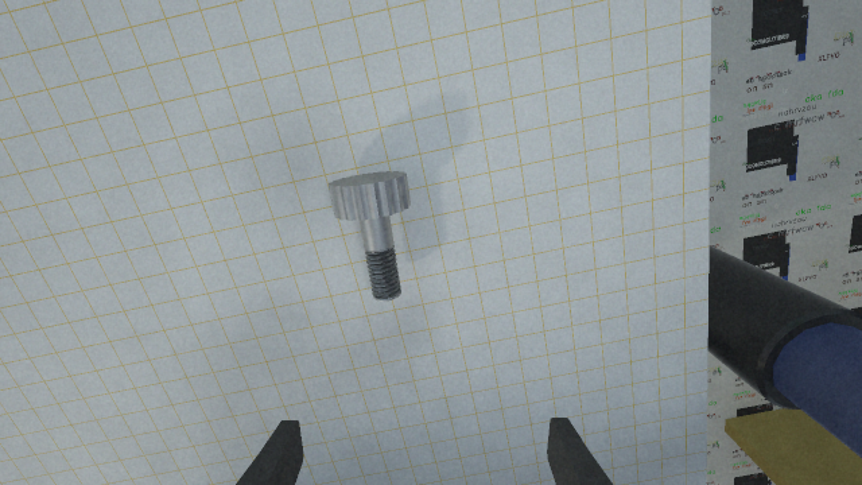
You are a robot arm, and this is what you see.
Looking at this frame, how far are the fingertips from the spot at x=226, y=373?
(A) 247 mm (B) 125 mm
(A) 247 mm
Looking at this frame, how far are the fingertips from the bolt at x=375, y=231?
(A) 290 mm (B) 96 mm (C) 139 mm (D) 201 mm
(C) 139 mm
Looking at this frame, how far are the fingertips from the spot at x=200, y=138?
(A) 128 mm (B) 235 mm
(B) 235 mm
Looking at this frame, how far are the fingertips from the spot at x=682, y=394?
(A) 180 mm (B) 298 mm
(B) 298 mm
